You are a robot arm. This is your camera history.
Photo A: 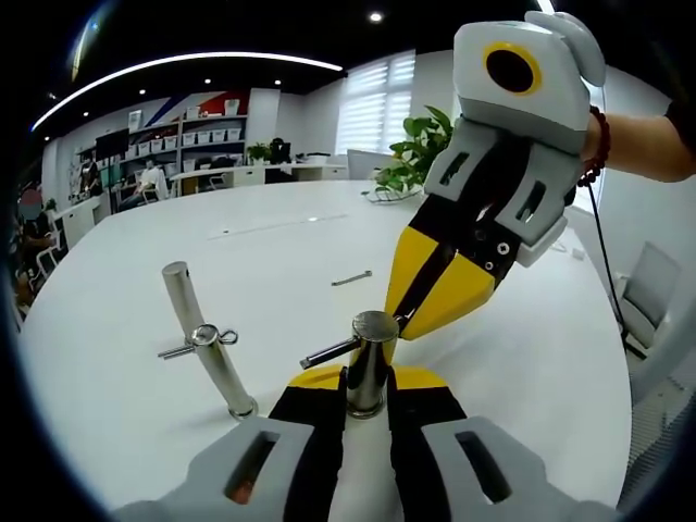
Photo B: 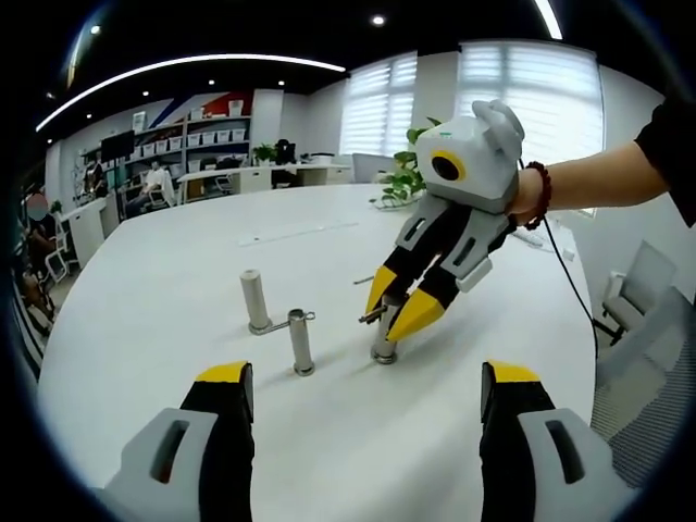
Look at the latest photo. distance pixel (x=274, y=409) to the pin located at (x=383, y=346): 106 mm
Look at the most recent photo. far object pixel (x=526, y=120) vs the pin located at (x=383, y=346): Pixel (x=526, y=120)
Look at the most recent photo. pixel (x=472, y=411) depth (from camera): 147 mm
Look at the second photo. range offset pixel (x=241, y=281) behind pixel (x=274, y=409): 47 mm
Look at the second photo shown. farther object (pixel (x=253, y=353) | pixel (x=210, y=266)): Pixel (x=210, y=266)
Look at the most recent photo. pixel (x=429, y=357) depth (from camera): 206 mm
